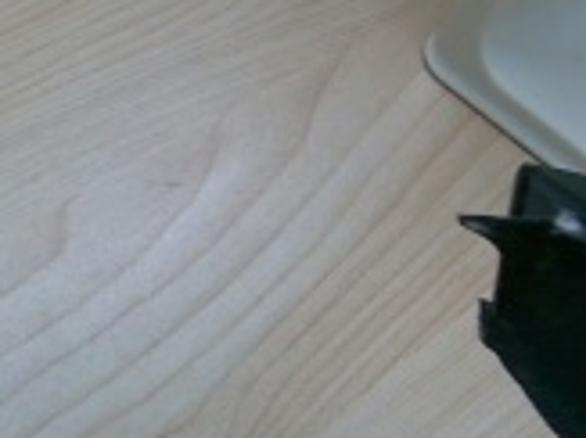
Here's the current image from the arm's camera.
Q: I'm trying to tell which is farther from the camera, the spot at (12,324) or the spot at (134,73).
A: The spot at (134,73)
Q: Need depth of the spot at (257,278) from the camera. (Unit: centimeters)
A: 20.1 cm
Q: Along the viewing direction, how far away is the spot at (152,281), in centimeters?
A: 19.4 cm
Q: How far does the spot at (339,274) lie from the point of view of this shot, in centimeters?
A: 20.8 cm
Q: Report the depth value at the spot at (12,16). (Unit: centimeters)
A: 23.6 cm
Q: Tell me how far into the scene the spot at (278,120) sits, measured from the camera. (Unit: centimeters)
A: 23.4 cm
